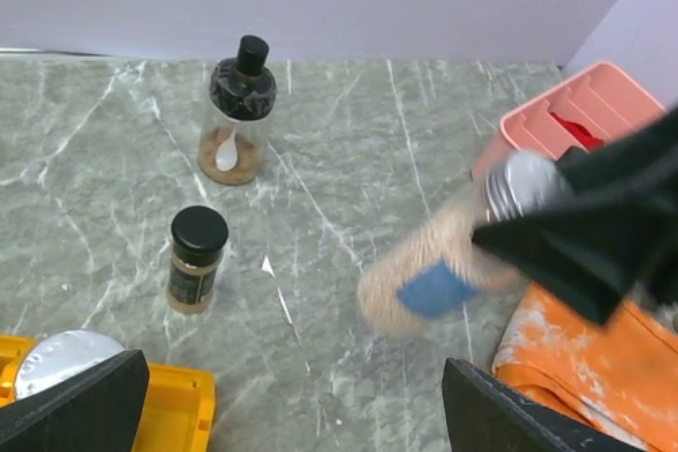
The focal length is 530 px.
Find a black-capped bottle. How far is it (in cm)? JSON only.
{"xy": [243, 88], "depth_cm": 45.2}
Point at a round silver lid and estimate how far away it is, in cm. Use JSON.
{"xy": [66, 354], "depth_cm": 26.5}
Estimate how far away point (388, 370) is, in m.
0.493
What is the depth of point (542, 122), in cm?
64.9
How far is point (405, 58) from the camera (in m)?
0.735
